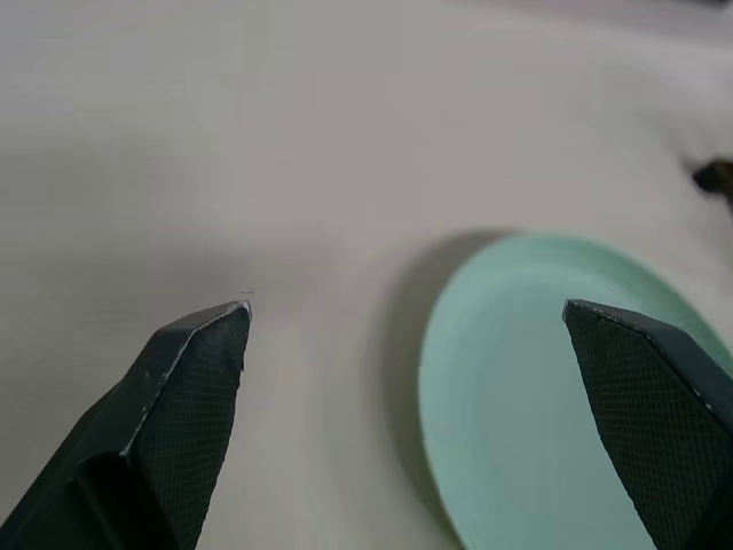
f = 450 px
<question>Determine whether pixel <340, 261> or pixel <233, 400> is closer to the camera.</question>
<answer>Pixel <233, 400>.</answer>
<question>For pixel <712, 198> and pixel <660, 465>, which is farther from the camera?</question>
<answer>Pixel <712, 198>.</answer>
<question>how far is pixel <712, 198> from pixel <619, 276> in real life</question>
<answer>6.8 inches.</answer>
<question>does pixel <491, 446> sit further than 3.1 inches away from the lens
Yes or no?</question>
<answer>Yes.</answer>
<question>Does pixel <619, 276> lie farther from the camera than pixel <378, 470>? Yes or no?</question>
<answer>Yes.</answer>
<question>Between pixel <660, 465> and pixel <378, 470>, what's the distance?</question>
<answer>4.9 inches.</answer>
